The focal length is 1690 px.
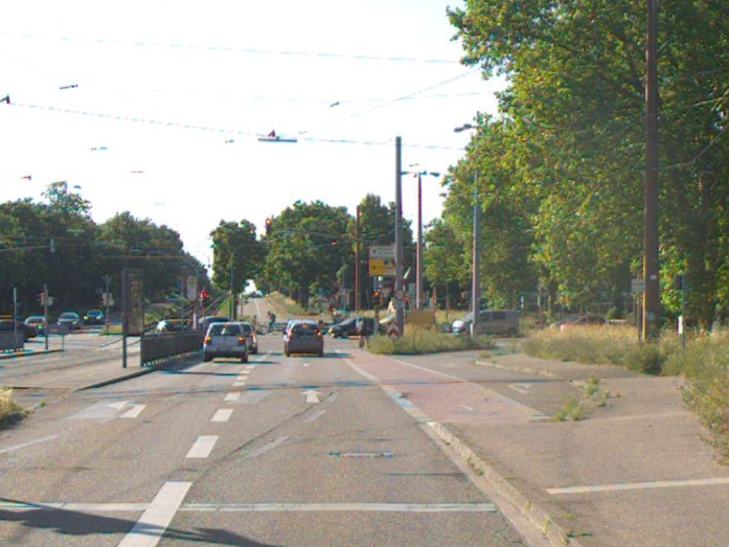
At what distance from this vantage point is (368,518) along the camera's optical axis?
12820 mm

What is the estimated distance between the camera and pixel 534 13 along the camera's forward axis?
57.9 metres

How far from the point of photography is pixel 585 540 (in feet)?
36.0

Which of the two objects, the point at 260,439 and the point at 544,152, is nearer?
the point at 260,439

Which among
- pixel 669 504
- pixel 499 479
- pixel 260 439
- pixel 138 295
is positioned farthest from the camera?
pixel 138 295

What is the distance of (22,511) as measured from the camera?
13.1m

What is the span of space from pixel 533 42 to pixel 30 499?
4769cm

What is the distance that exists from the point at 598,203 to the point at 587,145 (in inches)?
374

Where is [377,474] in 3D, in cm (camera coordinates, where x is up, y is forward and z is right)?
(-183, 1618, 12)

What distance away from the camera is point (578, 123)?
54224 millimetres

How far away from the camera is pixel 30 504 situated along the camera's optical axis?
13626 millimetres

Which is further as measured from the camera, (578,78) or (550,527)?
(578,78)

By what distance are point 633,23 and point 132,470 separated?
4190 centimetres

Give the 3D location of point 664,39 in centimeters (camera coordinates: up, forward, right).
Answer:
(723, 5504, 974)

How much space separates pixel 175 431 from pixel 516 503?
30.0 ft

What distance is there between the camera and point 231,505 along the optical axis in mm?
13679

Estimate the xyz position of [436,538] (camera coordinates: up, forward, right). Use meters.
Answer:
(-1.75, 11.68, 0.50)

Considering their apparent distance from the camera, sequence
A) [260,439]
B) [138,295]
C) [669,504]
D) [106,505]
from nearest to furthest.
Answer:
[669,504] → [106,505] → [260,439] → [138,295]

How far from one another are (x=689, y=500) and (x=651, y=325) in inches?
1571

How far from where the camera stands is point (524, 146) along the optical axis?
54.4 m

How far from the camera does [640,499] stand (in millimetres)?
12732

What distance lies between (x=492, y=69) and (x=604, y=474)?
44.5 metres

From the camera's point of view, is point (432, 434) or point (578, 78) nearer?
point (432, 434)
